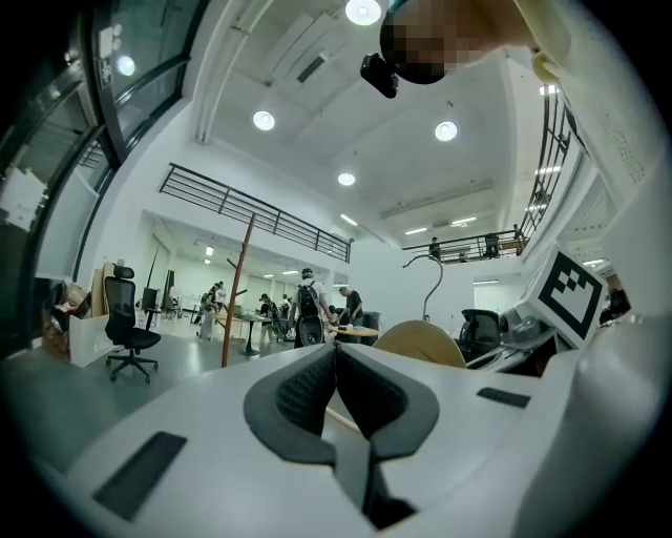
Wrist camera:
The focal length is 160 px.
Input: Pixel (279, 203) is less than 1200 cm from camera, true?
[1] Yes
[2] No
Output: 1
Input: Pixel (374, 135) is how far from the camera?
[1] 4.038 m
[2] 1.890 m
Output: 1
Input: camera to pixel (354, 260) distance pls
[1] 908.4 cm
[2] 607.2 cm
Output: 2
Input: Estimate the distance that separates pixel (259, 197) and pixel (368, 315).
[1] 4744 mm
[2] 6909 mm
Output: 1
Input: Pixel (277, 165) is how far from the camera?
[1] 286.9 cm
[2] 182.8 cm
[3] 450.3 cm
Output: 3
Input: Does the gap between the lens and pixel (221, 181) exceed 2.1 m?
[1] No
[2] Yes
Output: 2
